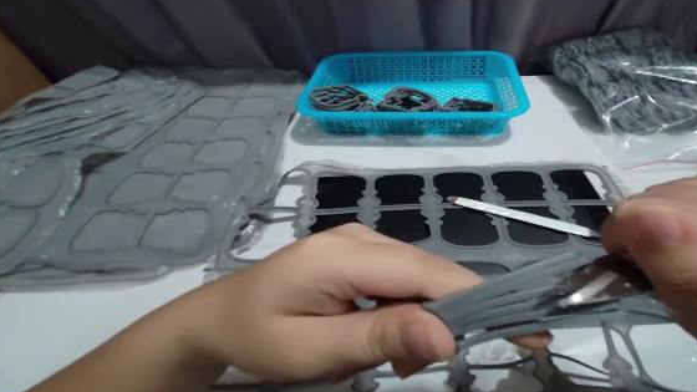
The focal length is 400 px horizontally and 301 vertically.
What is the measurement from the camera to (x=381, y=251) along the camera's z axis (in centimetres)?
13.3

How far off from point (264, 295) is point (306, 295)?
1.6 cm

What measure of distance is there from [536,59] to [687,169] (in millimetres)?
321

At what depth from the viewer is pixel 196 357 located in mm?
175

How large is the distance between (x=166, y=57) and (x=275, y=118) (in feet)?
0.818

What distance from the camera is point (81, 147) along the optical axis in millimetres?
504

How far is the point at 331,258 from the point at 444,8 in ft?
1.660

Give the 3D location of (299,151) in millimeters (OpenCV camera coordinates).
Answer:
(-59, -74, 502)

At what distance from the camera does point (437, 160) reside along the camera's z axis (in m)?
0.459

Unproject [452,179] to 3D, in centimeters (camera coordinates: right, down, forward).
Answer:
(11.4, -2.3, 43.0)

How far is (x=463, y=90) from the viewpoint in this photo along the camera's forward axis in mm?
561

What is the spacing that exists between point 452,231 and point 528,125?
0.240 m

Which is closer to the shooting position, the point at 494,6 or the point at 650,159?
the point at 650,159

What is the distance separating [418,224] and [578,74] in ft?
1.168

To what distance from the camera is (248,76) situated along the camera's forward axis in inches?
24.56

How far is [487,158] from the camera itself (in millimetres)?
449

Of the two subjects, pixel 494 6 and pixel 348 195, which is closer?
pixel 348 195

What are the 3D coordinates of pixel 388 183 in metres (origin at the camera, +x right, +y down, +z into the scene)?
(0.045, -0.018, 0.439)

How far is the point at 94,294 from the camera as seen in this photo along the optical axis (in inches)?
15.53

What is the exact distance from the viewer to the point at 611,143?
0.427 m
